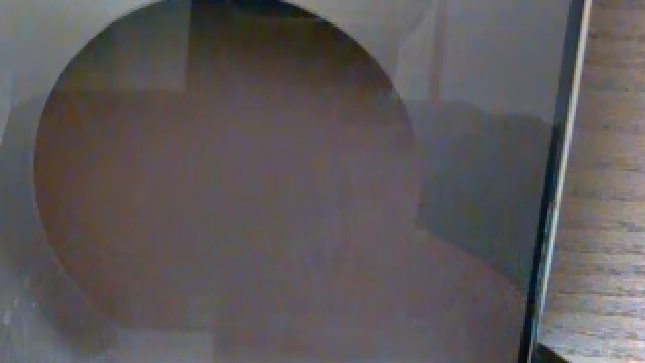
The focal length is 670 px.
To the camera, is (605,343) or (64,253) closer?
(64,253)

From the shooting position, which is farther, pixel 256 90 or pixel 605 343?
pixel 605 343

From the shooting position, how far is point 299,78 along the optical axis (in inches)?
2.93

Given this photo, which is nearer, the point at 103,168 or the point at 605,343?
the point at 103,168

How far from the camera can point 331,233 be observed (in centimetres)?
8.2

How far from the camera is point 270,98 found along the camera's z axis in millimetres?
75

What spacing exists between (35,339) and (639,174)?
0.266 ft

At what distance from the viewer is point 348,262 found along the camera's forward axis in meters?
0.083

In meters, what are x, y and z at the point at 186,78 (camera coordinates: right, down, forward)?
(-0.015, -0.012, 0.073)

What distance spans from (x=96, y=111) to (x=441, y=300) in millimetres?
48

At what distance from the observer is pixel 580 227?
0.094 meters

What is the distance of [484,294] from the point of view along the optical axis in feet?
0.282

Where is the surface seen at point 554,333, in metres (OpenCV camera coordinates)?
(0.032, 0.021, 0.099)

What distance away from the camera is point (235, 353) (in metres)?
0.086

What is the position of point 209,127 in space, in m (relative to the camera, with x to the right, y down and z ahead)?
(-0.013, -0.006, 0.076)

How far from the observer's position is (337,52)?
2.90 inches

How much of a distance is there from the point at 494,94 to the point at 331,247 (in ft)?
0.086

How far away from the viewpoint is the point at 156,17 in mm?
70

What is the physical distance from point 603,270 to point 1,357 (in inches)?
3.21

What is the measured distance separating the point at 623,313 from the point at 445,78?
1.86 inches

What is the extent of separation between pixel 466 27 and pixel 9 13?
50mm
